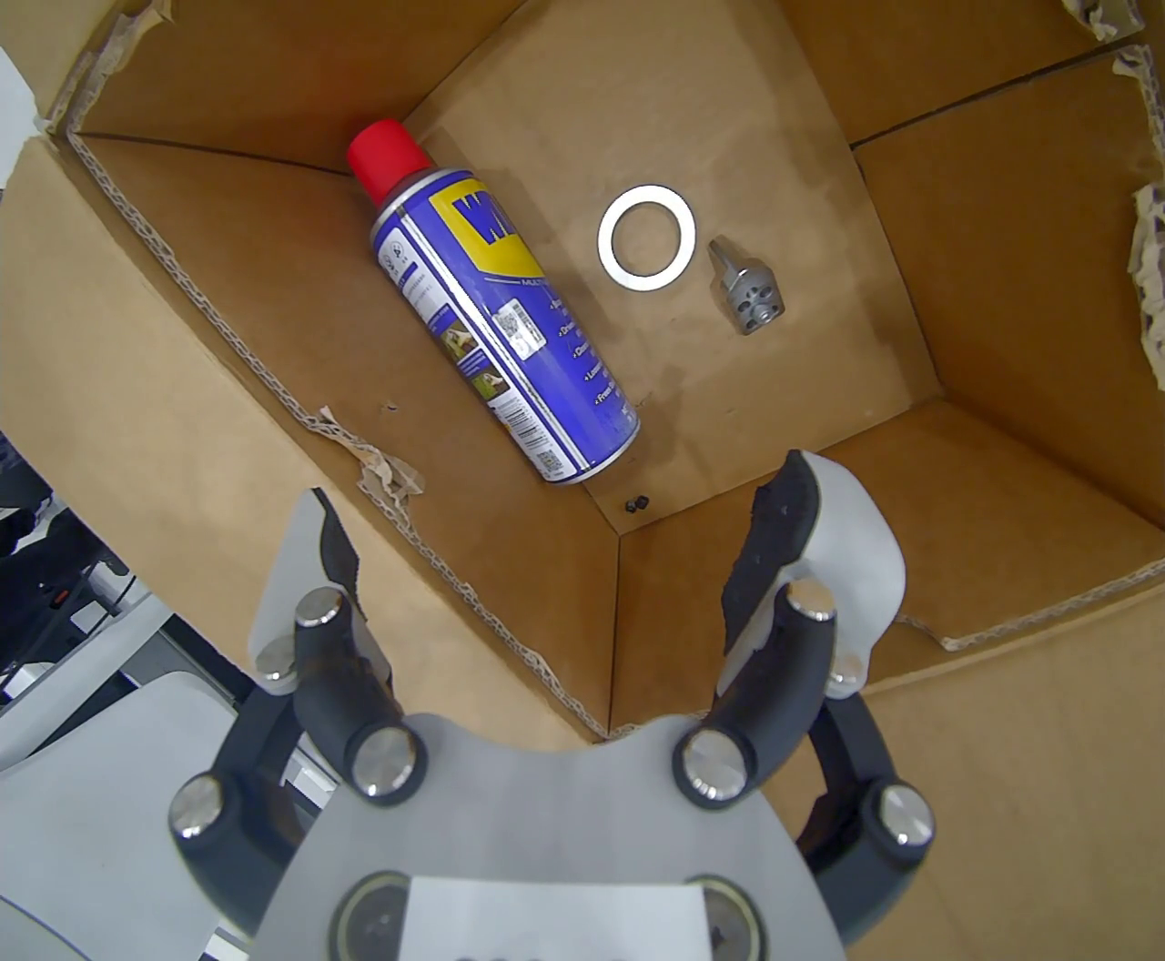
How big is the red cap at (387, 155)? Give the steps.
Real span ≈ 3.2 cm
Edges: (358, 177), (412, 137)
Apparent span = √((412 − 358)² + (177 − 137)²) = 67 px
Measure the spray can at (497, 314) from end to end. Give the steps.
Real span ≈ 19.7 cm
Edges: (363, 131), (608, 465)
Apparent span = √((608 − 363)² + (465 − 131)²) = 414 px
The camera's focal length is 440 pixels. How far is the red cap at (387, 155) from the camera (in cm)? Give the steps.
Distance from the camera = focal length × real span / apparent span = 440 × 3.2 / 67 = 21.0 cm
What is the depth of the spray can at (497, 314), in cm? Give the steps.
Distance from the camera = focal length × real span / apparent span = 440 × 19.7 / 414 = 20.9 cm
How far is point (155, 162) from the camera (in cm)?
13.9
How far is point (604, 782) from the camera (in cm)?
5.6
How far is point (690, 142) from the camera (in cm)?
21.0
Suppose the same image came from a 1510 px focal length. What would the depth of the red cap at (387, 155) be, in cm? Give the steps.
Distance from the camera = focal length × real span / apparent span = 1510 × 3.2 / 67 = 72.1 cm
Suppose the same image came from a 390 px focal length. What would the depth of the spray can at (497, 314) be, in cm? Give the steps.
Distance from the camera = focal length × real span / apparent span = 390 × 19.7 / 414 = 18.6 cm
